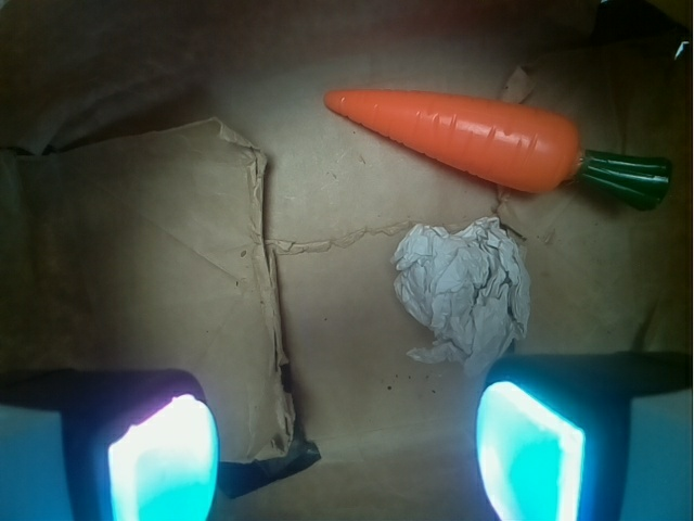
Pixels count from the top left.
| farther item, the orange carrot @ column 461, row 136 vs the spot at pixel column 337, row 123 | the spot at pixel column 337, row 123 |
| range to the spot at pixel column 581, row 302 | 14.5 cm |
| viewer distance to the spot at pixel column 196, row 348 | 17.4 cm |
| depth reading for the spot at pixel column 97, row 284 | 17.7 cm |
